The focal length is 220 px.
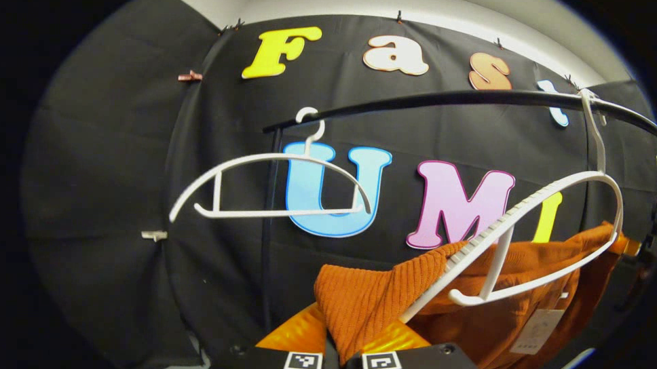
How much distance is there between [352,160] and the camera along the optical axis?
0.625 meters

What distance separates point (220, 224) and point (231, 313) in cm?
44.3

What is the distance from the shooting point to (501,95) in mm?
141

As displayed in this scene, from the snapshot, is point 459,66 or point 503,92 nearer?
point 503,92

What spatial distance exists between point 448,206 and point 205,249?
0.883m

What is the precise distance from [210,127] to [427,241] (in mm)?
887

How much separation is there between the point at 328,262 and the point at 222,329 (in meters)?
0.693

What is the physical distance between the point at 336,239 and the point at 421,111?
52.4 cm

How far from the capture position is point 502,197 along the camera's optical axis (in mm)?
540

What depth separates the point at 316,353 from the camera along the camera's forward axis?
6.4 cm

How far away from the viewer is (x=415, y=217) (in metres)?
0.591

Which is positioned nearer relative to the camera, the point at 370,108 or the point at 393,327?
the point at 393,327

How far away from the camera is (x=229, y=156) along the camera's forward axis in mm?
701

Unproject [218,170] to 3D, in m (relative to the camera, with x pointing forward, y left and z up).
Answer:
(0.242, 0.135, 0.020)

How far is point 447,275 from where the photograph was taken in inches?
4.00

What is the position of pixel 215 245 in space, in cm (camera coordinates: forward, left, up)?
(71.1, 43.0, -25.3)

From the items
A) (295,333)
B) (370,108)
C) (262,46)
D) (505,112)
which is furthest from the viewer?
(262,46)

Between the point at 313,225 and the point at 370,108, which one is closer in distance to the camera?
the point at 370,108

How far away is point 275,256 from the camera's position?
0.660 metres

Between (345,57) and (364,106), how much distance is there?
56.5cm

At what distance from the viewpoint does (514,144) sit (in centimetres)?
53.9

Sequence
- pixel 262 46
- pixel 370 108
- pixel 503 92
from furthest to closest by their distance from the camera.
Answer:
pixel 262 46
pixel 370 108
pixel 503 92

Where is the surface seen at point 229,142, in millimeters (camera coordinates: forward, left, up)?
(703, 351, 173)
